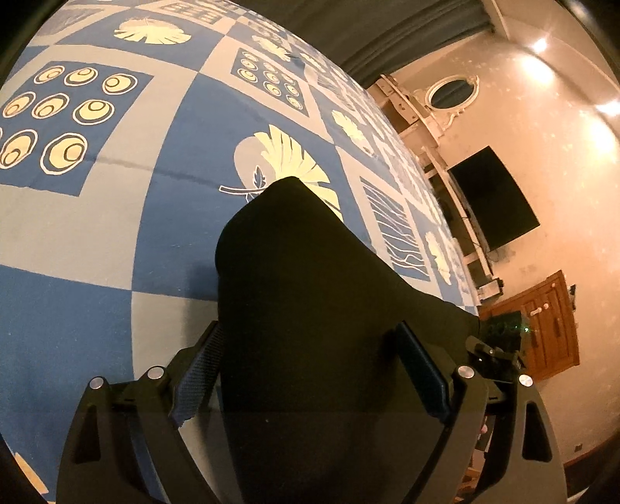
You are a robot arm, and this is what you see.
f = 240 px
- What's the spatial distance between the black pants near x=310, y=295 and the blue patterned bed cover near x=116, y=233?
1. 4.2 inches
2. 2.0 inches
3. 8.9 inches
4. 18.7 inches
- 1
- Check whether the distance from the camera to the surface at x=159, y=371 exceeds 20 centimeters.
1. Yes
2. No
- 2
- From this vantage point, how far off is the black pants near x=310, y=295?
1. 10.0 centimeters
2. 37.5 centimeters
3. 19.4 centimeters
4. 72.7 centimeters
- 1
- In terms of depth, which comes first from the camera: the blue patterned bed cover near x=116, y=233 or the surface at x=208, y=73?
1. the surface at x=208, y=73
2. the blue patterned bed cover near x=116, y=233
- 2
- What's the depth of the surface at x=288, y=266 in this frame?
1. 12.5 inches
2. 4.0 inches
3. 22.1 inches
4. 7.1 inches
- 2
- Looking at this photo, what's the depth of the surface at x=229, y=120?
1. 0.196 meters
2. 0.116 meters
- 1
